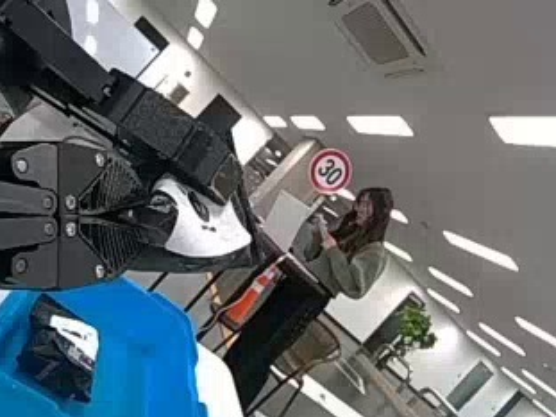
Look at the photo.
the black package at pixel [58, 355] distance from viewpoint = 0.383 meters
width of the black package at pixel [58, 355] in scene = 0.072 meters
